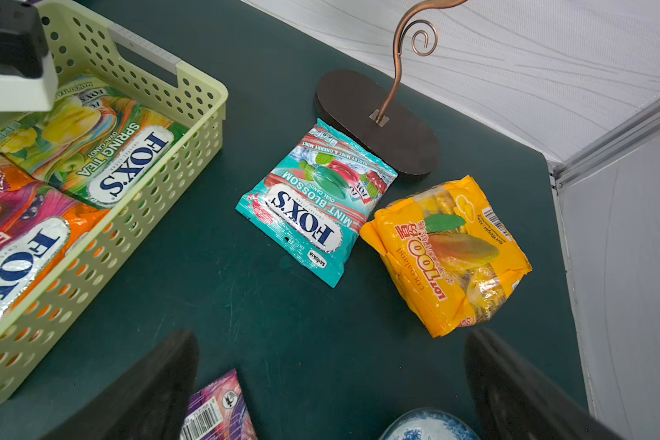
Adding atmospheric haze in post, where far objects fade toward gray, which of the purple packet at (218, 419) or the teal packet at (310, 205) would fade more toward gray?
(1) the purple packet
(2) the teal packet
2
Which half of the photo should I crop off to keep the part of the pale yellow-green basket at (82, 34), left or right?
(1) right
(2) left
1
